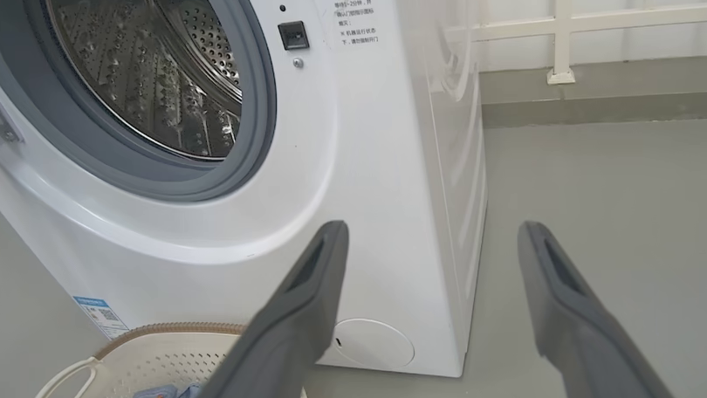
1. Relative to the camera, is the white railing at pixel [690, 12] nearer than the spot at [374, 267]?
No
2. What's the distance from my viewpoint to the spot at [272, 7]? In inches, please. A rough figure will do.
From the viewpoint of this photo, the spot at [272, 7] is 13 inches away.
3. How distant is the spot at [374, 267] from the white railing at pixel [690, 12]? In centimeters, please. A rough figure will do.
The segment joining the white railing at pixel [690, 12] and the spot at [374, 267] has a length of 99 centimeters.
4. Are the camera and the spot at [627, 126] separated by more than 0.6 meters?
Yes
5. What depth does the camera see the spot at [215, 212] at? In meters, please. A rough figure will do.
Measured from the camera, the spot at [215, 212] is 0.51 meters away.
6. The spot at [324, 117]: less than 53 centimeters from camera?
Yes
